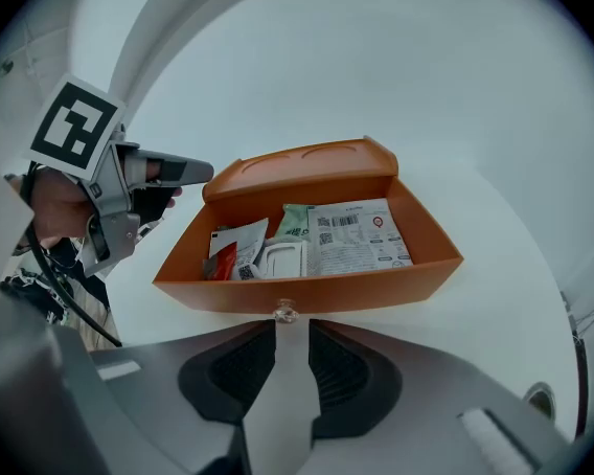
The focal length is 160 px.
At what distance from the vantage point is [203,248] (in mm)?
190

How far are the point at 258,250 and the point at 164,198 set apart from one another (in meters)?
0.134

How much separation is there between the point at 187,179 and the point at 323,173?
15.7 centimetres

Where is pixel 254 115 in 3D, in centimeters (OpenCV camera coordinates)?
(-13.8, -40.4, 44.4)

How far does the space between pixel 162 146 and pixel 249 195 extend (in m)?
0.970

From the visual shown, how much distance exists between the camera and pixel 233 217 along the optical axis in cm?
22.6

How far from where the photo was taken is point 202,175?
0.553 ft

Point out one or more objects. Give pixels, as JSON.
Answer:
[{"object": "drawer", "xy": [380, 281]}]

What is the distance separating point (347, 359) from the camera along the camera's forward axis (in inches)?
2.30

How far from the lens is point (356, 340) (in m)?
0.066

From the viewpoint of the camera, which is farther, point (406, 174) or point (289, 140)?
point (289, 140)

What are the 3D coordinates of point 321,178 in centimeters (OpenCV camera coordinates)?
(2.9, -7.1, 18.2)

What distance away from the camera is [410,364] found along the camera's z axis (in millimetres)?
43

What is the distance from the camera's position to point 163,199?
156 millimetres

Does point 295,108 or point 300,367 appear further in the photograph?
point 295,108

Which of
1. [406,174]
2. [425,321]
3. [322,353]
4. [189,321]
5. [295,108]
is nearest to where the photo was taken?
[322,353]

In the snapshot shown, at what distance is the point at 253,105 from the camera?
420 mm

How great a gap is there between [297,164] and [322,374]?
232 mm
